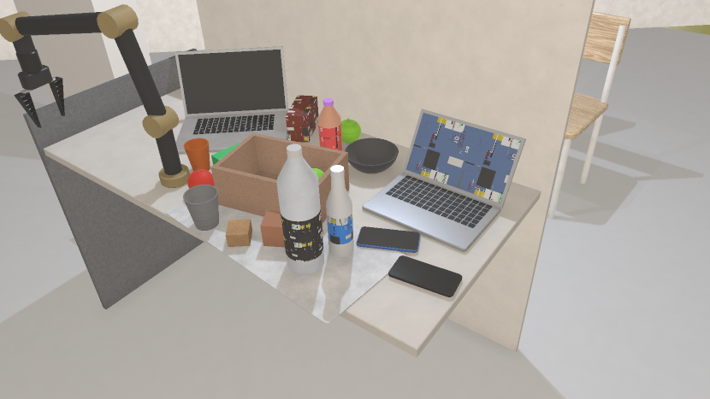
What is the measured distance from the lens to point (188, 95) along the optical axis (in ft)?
6.151

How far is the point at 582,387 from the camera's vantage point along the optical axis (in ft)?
6.075

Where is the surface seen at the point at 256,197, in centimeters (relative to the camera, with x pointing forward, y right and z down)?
(140.9, -25.5, -0.4)

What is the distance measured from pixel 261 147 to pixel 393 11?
1.803 ft

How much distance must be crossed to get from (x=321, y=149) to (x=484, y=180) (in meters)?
0.444

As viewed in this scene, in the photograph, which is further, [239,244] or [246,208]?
[246,208]

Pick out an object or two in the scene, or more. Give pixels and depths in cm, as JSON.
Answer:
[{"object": "phone", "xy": [425, 276], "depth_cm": 122.9}, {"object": "box", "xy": [239, 232], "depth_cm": 132.4}, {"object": "bottle", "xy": [300, 214], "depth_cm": 115.3}]

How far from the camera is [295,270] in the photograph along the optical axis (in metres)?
1.253

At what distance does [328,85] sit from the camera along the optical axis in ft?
6.176

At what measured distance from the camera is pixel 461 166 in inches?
58.39

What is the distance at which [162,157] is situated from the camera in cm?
152.4

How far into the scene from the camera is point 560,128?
4.769ft

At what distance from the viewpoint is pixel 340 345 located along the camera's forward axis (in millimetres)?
2020

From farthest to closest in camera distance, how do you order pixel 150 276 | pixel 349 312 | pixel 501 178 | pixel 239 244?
pixel 150 276, pixel 501 178, pixel 239 244, pixel 349 312

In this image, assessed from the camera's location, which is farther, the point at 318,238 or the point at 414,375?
the point at 414,375

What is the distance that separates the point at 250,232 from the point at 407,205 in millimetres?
415

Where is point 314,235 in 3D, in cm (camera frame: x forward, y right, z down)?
(120.1, -8.9, 7.9)

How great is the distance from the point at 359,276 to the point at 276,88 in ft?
2.944
